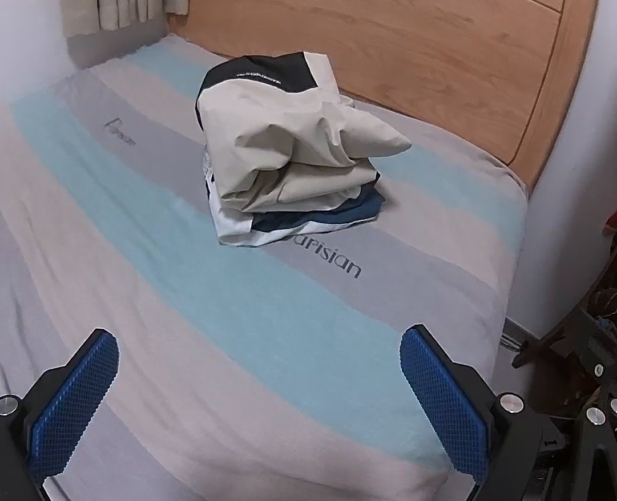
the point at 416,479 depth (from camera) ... 31.4 cm
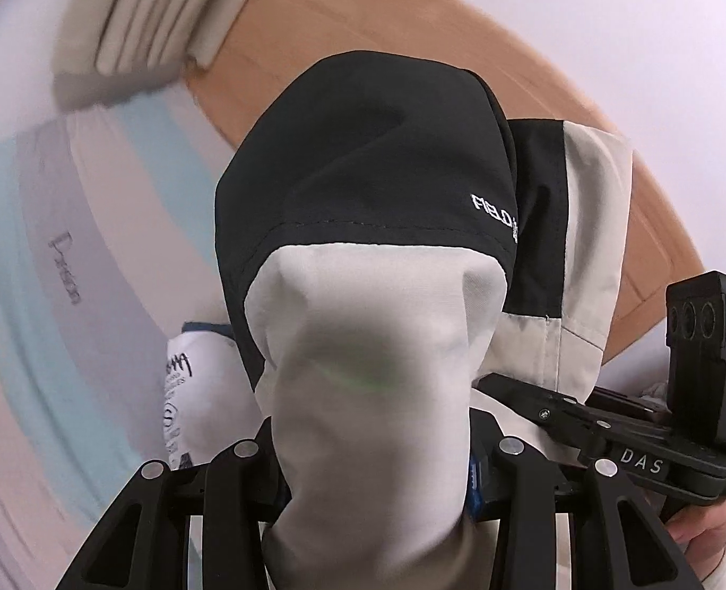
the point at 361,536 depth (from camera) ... 6.1 cm
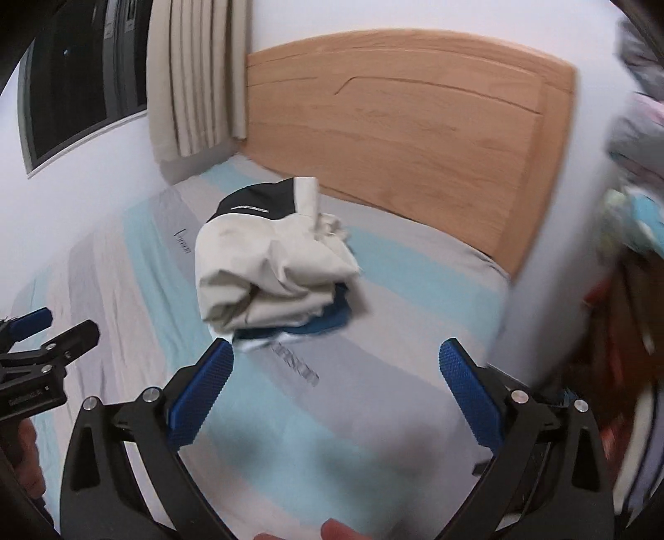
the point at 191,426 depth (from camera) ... 6.1 cm
